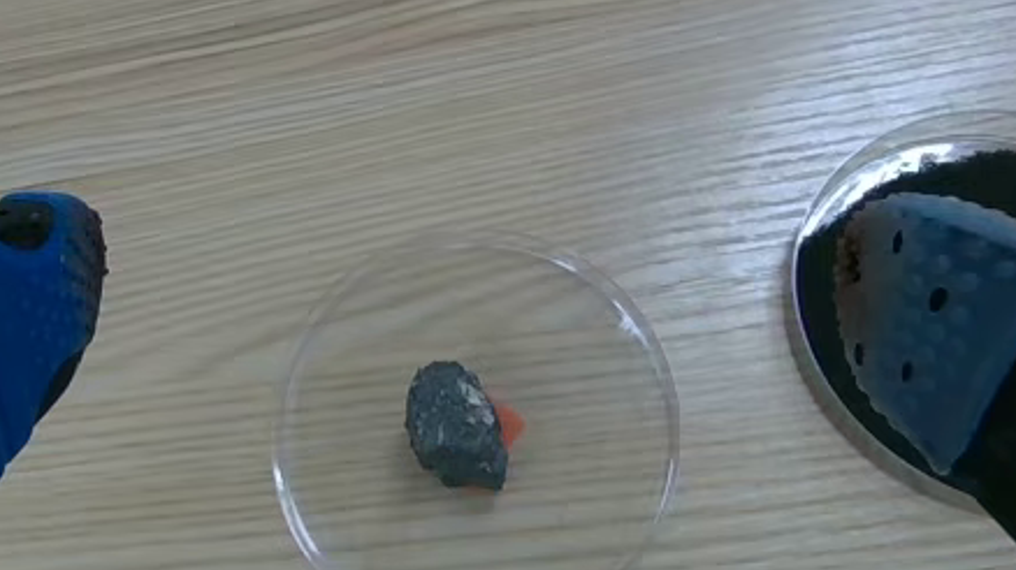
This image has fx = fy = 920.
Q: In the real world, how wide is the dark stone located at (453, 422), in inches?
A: 0.8 in
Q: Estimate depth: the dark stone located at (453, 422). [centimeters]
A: 19.0 cm
